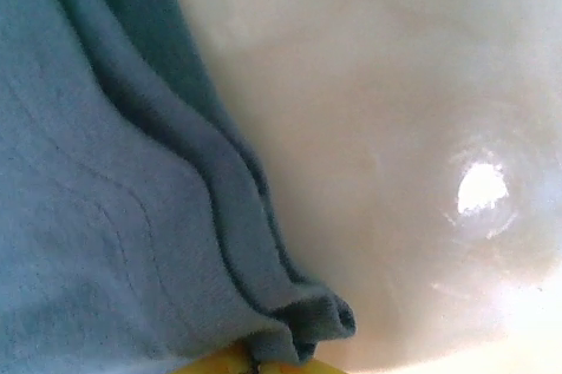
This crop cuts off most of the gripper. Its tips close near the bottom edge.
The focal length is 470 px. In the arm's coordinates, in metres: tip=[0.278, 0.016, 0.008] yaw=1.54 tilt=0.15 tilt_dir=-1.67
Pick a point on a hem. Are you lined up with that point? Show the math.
Hem: pixel (301, 320)
Spot straight below the gripper: (257, 368)
Error right in the picture: about 0.009 m
Error up in the picture: about 0.015 m
Picture right, in the arm's axes = (cos(yaw), sin(yaw)) = (cos(1.54), sin(1.54)) = (0.031, 1.000)
Picture up, in the arm's axes = (-sin(yaw), cos(yaw)) = (-1.000, 0.031)
Move = error right * picture right + error up * picture up = 0.009 * (0.031, 1.000) + 0.015 * (-1.000, 0.031) = (-0.015, 0.009) m
Goal = tip + move = (0.278, 0.016) + (-0.015, 0.009) = (0.263, 0.025) m
Distance to move = sqrt((-0.015)^2 + 0.009^2) = 0.017 m
Lined up (within 0.02 m)? 0.017 < 0.02, so yes
